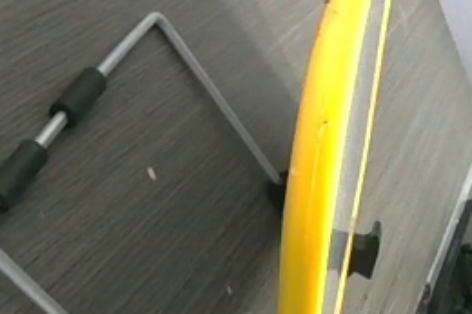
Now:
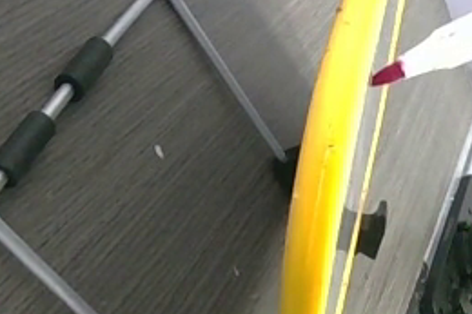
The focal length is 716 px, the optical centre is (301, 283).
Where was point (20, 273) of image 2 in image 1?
[11, 287]
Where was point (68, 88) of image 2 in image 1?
[61, 116]
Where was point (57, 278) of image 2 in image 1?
[47, 293]
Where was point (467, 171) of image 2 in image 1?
out of view
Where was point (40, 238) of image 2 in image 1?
[31, 255]
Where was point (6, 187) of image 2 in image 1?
out of view
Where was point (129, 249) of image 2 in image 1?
[120, 266]
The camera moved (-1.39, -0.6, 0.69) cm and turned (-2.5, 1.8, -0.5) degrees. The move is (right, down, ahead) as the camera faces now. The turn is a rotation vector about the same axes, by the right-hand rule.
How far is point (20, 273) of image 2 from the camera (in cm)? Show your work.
Same point in image 1: (11, 287)
Lens distortion: small
Without the rotation = (11, 287) rotated by (2.5, -1.8, 0.5) degrees = (-16, 253)
Parallax in x = -16 - 20 = -36 px
Pixels from centre = -16 - 301 = -317 px
Depth = (focal length * move right - pixels from centre * move ahead) / parallax = (716 * (-1.39) - (-317) * 0.69) / (-36) = (-995.24 - (-218.73)) / (-36) = -776.51 / (-36) = 21.6 cm
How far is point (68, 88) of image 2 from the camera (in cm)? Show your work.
Same point in image 1: (61, 116)
Lens distortion: small
Without the rotation = (61, 116) rotated by (2.5, -1.8, 0.5) degrees = (34, 78)
Parallax in x = 34 - 68 = -34 px
Pixels from centre = 34 - 301 = -267 px
Depth = (focal length * move right - pixels from centre * move ahead) / parallax = (716 * (-1.39) - (-267) * 0.69) / (-34) = (-995.24 - (-184.23)) / (-34) = -811.01 / (-34) = 23.9 cm
